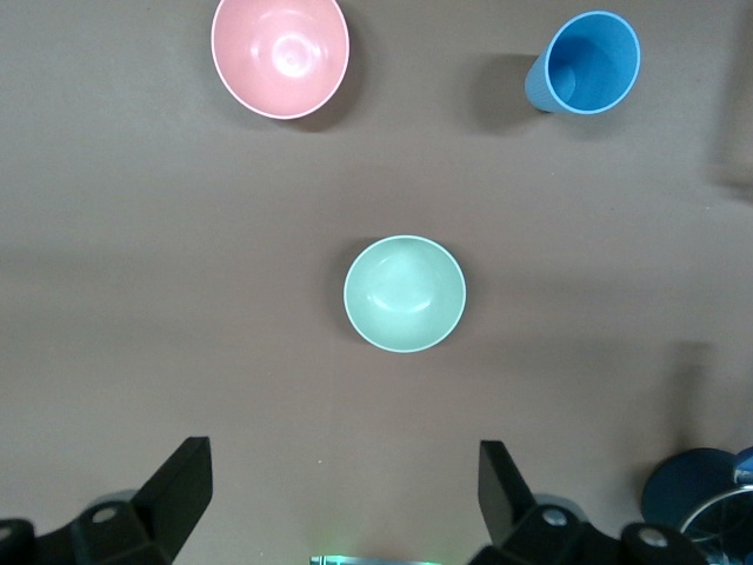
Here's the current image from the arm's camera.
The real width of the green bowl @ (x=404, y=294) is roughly 14.0 centimetres.
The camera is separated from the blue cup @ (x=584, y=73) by 47.4 centimetres.
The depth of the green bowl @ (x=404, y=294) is 55.4 centimetres.
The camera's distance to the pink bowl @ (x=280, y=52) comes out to 47.9 centimetres.
